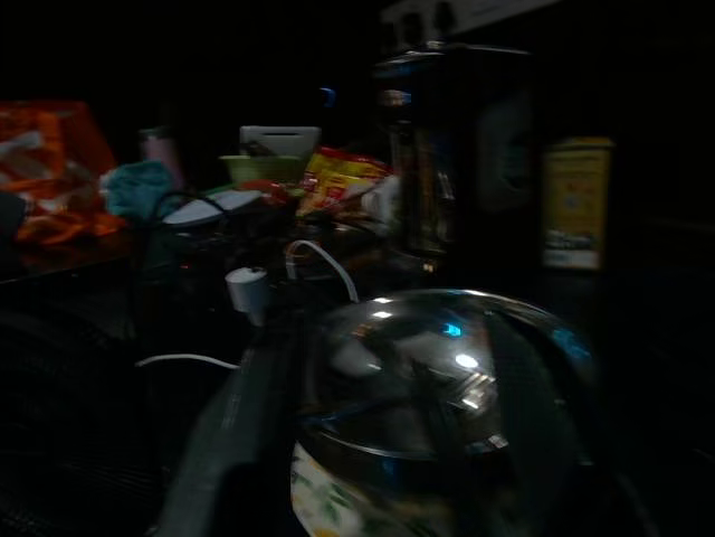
Estimate the distance from the camera to the bowl at x=436, y=382. [m]
0.258
Ranking the tin at x=575, y=201 and the charger at x=248, y=291 by distance from the camera, which comes out farther?
tin
Depth estimate for the spot at pixel x=158, y=191, please. [m]
1.030
How big is the depth gap between the spot at pixel x=575, y=263 and the spot at pixel x=436, y=292 (m)?
0.205
When you look at this picture and think about how far things are from the camera, which would you say is nearer, the spot at pixel x=494, y=173 or the spot at pixel x=407, y=380?
spot at pixel x=407, y=380
Depth estimate for the spot at pixel x=323, y=289, please. [m]
0.489
The spot at pixel x=56, y=238 — depth (m)?
0.951
How far is the tin at x=575, y=201 away from the spot at pixel x=436, y=292 (m)?
0.277
